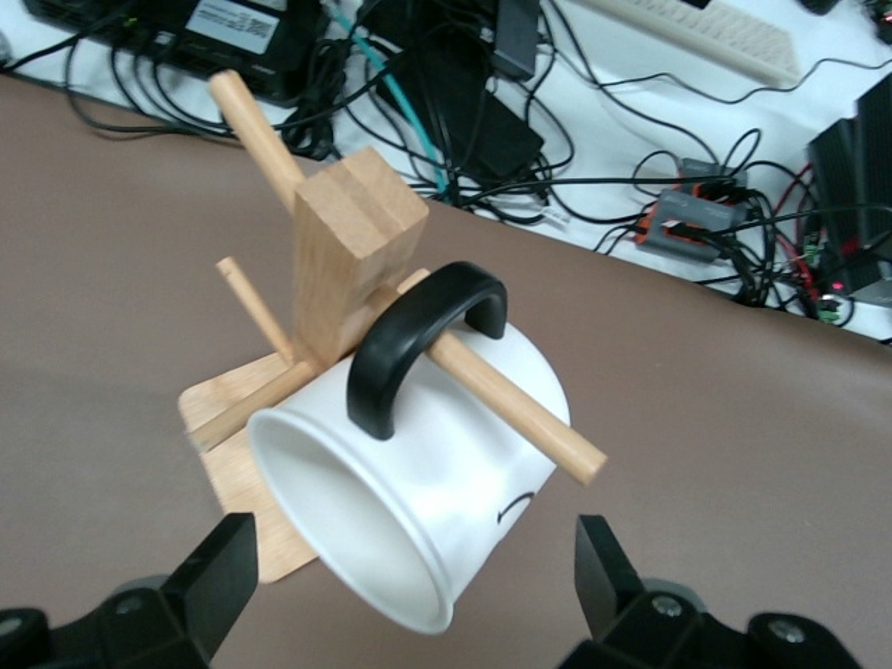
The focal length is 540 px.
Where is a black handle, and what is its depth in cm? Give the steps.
Position in the image: (460, 289)
Edges: (347, 410), (493, 277)
Size in pixels = sqrt((493 - 347)^2 + (410 - 277)^2) = 197 px
Real size ≈ 5.8 cm
Distance from the camera = focal length * real size / size in pixels = 540 * 5.8 / 197 = 15.9 cm
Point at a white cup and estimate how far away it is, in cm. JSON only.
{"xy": [404, 514], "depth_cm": 14.9}
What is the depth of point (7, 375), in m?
0.404
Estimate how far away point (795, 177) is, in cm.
74.3
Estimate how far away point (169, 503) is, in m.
0.402
